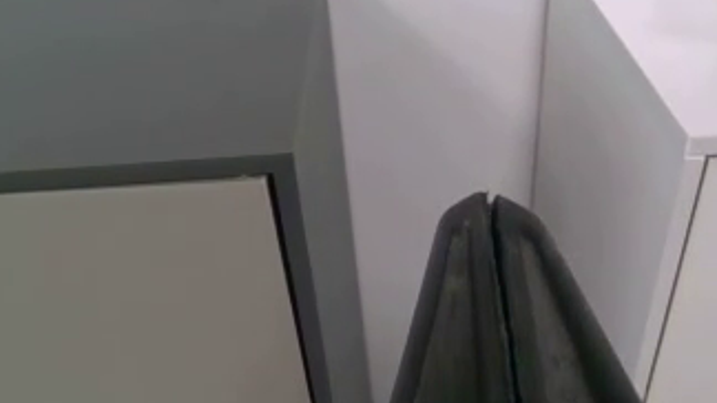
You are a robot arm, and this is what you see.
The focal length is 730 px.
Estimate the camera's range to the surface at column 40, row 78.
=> The surface at column 40, row 78 lies at roughly 431 millimetres from the camera.
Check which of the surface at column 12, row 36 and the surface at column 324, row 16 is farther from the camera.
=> Of the surface at column 12, row 36 and the surface at column 324, row 16, the more remote from the camera is the surface at column 324, row 16.
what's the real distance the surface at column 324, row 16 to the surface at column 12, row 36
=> The segment joining the surface at column 324, row 16 and the surface at column 12, row 36 has a length of 207 millimetres.
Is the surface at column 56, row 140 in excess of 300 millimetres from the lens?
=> yes
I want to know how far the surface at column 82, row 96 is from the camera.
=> In this image, the depth of the surface at column 82, row 96 is roughly 409 millimetres.
